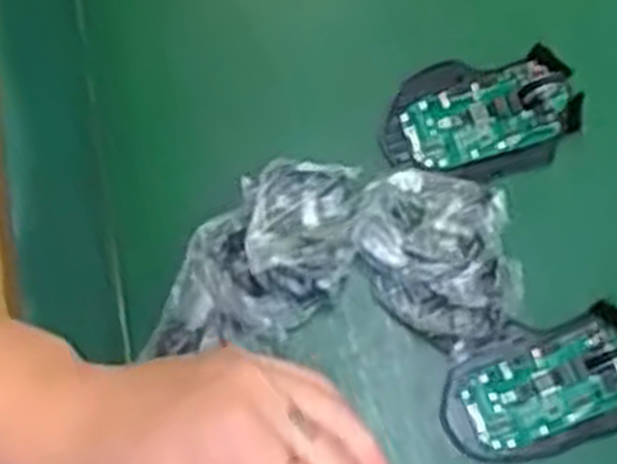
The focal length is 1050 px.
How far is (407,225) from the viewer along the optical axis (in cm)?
57.7

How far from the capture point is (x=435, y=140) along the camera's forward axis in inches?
23.98

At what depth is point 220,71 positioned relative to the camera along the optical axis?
0.703 m

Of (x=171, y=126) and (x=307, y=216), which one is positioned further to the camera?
(x=171, y=126)

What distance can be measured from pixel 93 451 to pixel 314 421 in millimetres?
81

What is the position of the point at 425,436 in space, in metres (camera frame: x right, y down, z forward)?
(0.065, 0.113, 0.583)

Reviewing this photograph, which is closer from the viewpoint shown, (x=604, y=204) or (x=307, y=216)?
(x=307, y=216)

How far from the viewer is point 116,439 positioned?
1.212 ft

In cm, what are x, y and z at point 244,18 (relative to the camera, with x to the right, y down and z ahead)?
(-4.2, -14.1, 68.6)

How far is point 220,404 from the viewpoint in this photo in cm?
36.7

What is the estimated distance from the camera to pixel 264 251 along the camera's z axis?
560 mm

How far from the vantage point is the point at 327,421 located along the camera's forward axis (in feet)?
1.316

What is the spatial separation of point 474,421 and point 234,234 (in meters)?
0.167

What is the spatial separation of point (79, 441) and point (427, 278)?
0.805ft

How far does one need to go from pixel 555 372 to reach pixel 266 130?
27.2 centimetres

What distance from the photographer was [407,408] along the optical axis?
586 mm

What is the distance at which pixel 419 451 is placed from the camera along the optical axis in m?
0.579

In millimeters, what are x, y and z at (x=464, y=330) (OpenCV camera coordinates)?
(84, 53, 560)

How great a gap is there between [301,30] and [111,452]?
0.399 metres

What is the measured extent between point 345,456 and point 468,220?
0.725ft

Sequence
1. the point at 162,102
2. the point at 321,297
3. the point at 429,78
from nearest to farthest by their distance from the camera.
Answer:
the point at 321,297
the point at 429,78
the point at 162,102

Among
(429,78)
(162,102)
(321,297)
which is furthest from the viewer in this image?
(162,102)

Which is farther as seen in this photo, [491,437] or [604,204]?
[604,204]
